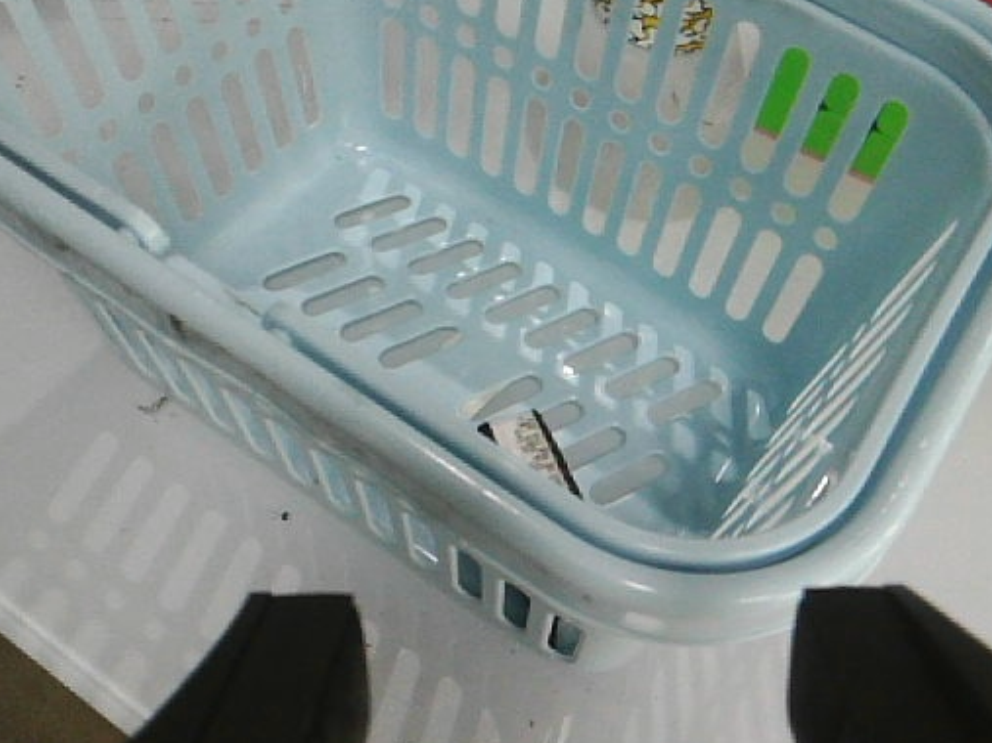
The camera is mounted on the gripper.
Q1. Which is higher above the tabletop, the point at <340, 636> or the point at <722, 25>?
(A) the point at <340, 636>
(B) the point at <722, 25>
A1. A

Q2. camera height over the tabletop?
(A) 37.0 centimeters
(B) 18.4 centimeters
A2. A

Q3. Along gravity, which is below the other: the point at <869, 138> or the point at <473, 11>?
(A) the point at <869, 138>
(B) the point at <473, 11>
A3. B

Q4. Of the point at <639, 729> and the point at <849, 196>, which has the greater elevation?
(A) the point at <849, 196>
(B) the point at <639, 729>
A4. A

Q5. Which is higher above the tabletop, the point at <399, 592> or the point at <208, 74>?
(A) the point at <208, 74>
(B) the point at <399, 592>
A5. A

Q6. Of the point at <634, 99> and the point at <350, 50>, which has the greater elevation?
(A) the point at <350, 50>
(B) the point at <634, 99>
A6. B

